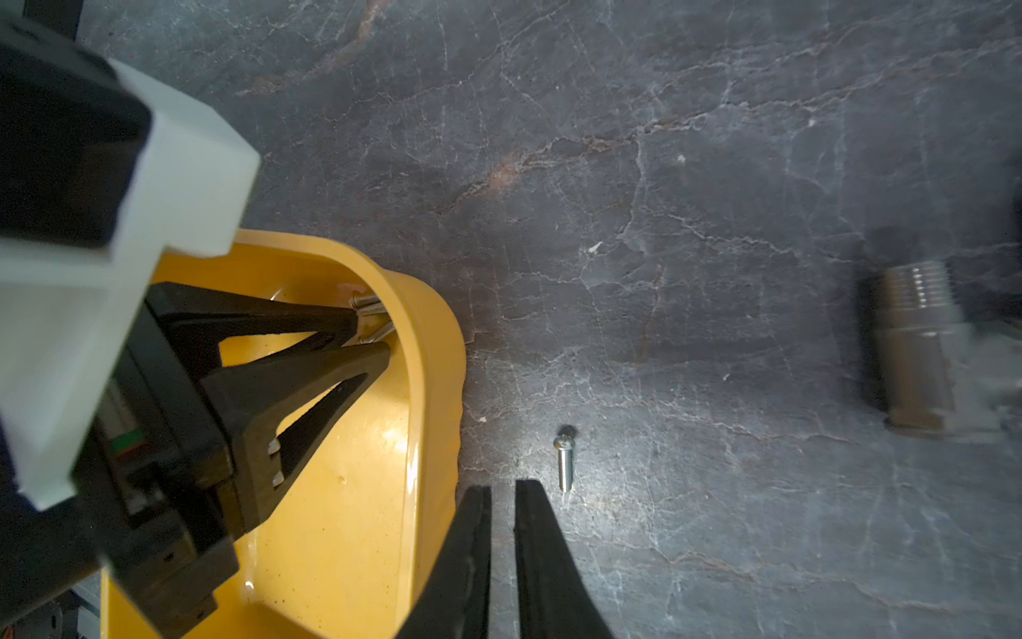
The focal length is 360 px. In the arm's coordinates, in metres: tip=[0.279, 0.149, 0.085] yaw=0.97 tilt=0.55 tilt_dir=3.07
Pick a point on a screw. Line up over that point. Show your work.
Screw: at (566, 442)
Where the gripper would land: (554, 425)
Gap right in the picture ≈ 0.006 m
Gap up in the picture ≈ -0.005 m
Picture right, in the arm's axes = (cos(yaw), sin(yaw)) = (cos(0.97), sin(0.97)) = (0.565, 0.825)
Picture up, in the arm's axes = (-sin(yaw), cos(yaw)) = (-0.825, 0.565)
Move = gap right × picture right + gap up × picture up = 0.006 × (0.565, 0.825) + (-0.005) × (-0.825, 0.565) = (0.008, 0.002) m
Target = tip + move = (0.279, 0.149) + (0.008, 0.002) = (0.287, 0.151) m
Distance to move = √(0.008² + 0.002²) = 0.008 m
Lined up to begin with (within 0.02 m)? 0.008 < 0.02, so yes
